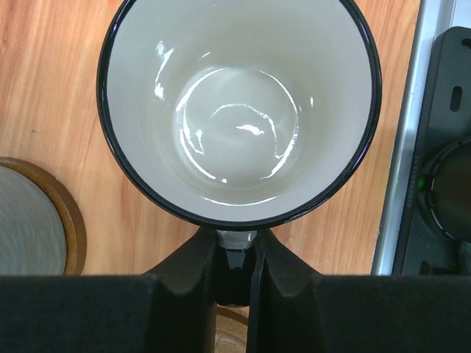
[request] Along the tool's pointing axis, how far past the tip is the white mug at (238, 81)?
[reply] 0.034 m.
